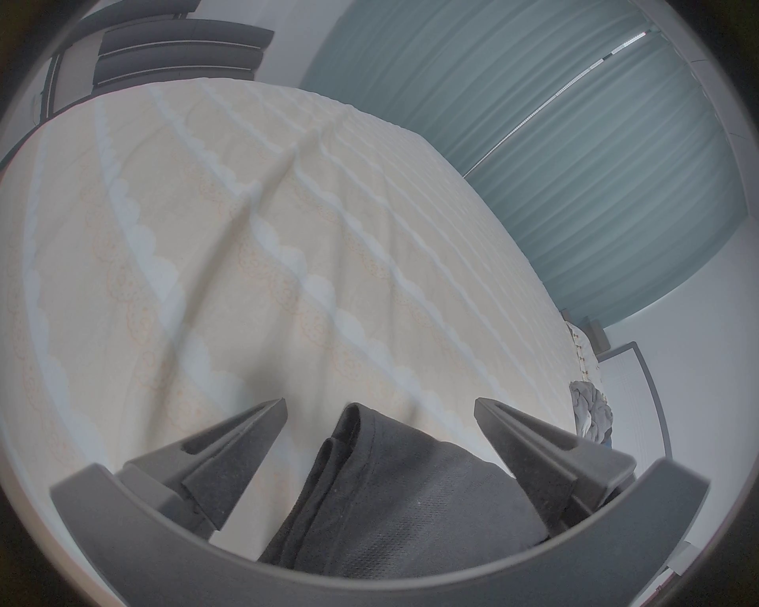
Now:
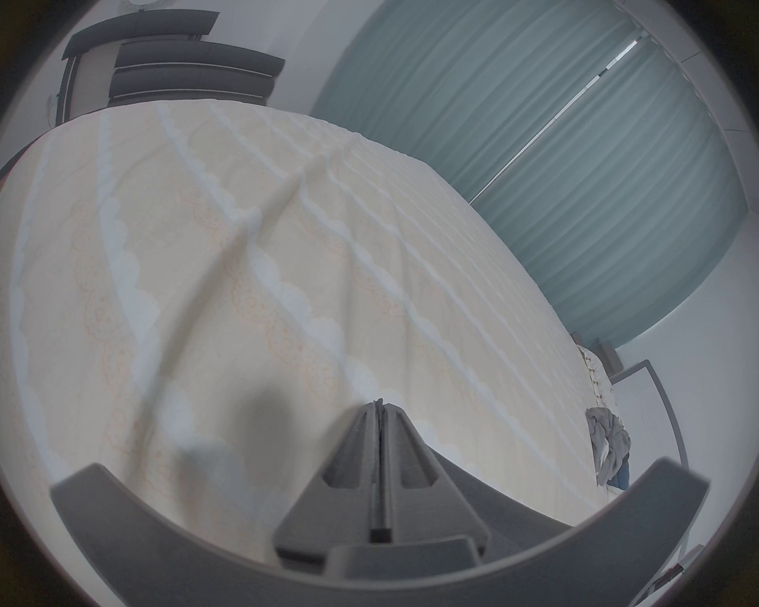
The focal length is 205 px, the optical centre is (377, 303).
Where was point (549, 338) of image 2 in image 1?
[535, 311]
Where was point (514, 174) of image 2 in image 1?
[510, 150]
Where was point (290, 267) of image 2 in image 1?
[288, 233]
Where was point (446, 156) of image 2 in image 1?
[441, 129]
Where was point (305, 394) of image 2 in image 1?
[303, 337]
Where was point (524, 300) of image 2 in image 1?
[512, 273]
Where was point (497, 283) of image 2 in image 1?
[484, 255]
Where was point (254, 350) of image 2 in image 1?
[260, 301]
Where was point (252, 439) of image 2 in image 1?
[259, 373]
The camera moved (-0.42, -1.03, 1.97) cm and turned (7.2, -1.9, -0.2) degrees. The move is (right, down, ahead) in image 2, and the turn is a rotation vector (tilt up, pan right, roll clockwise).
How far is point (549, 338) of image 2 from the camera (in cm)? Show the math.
Match in image 1: (535, 311)
Lens distortion: too large to triangulate
Depth by eye ≈ 46.8 cm
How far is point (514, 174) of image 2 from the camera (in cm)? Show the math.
Match in image 1: (510, 150)
Lens distortion: too large to triangulate
Depth by eye ≈ 102.8 cm
